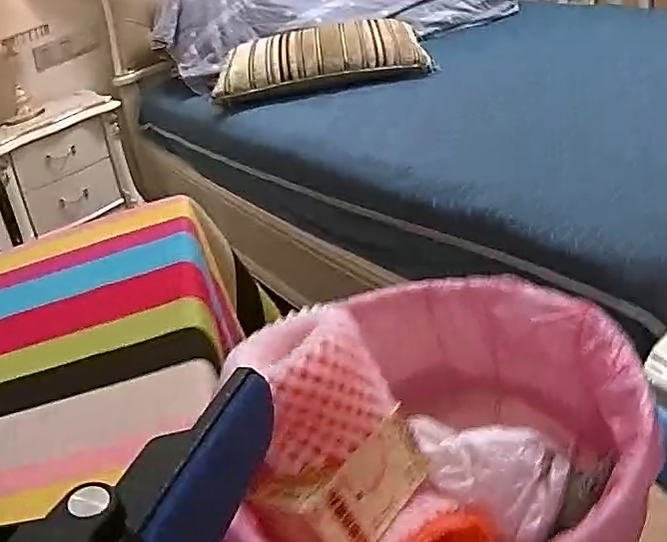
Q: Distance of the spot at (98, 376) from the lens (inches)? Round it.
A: Around 17 inches.
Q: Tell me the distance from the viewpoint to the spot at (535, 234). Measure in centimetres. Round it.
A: 74 centimetres or so.
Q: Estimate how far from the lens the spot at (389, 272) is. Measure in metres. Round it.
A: The spot at (389, 272) sits about 1.04 metres away.
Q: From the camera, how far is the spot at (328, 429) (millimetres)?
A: 318 millimetres, roughly.
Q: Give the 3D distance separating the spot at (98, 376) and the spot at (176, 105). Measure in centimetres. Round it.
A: roughly 150 centimetres
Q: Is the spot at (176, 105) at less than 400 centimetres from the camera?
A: Yes
